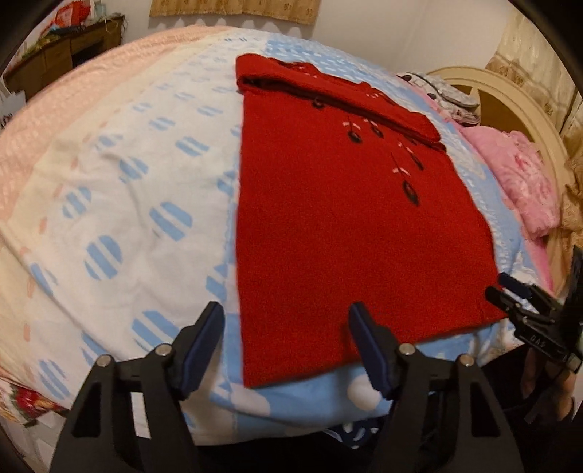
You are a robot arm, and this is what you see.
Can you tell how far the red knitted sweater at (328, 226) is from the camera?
15.0cm

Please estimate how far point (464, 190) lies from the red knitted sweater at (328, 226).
29.3cm

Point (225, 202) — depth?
14.4cm

